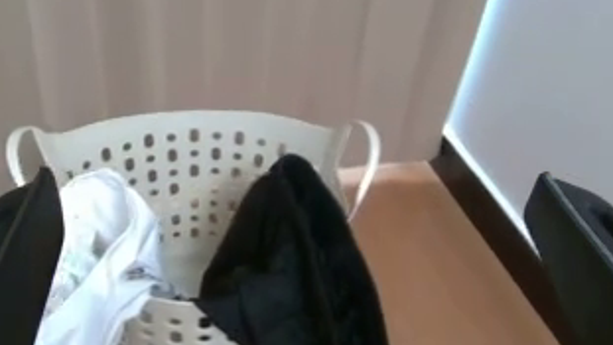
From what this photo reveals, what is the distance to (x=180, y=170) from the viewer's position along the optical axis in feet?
3.336

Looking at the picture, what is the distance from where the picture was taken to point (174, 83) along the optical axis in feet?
3.687

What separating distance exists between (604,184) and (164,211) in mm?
685

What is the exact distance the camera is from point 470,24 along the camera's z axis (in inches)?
48.53

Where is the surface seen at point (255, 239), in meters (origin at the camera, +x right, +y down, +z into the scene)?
(-0.060, 0.078, 0.740)

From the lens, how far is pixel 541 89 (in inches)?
44.20

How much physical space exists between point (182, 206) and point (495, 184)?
609 millimetres

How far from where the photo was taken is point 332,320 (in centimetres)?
62.6

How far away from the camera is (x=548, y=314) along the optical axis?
112.9 centimetres

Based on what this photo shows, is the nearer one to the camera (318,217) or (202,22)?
(318,217)

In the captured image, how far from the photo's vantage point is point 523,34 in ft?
3.753

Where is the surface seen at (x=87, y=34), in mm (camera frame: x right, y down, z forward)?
(-350, -220, 1017)

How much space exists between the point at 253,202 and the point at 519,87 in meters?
0.623

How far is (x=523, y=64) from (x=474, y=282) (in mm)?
397

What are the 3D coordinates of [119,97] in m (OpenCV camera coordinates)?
(-0.328, -0.130, 1.111)

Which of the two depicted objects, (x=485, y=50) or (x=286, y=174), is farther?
(x=485, y=50)

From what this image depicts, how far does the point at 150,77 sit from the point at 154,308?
53.7cm

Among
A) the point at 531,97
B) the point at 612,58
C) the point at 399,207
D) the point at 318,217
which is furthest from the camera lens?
the point at 399,207

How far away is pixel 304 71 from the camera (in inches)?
47.16

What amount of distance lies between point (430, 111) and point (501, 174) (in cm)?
20.2

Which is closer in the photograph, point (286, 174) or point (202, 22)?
point (286, 174)

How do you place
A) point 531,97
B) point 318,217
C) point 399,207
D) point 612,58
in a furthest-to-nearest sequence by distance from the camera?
point 399,207 → point 531,97 → point 612,58 → point 318,217

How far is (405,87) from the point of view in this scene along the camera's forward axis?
1295 mm
